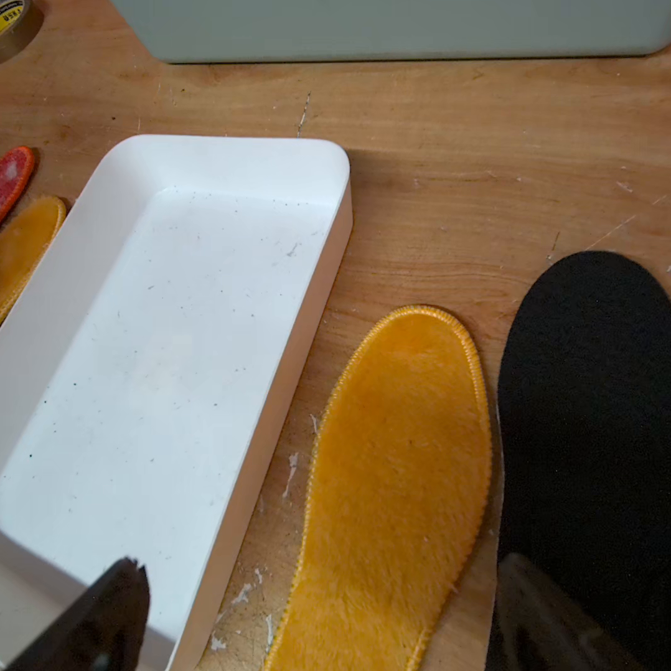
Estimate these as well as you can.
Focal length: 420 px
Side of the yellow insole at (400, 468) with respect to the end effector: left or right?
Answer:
Right.
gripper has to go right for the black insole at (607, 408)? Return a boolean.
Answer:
True
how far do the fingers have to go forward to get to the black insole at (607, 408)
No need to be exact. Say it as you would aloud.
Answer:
Eighty-five millimetres.
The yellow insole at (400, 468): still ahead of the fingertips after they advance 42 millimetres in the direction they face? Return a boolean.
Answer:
True
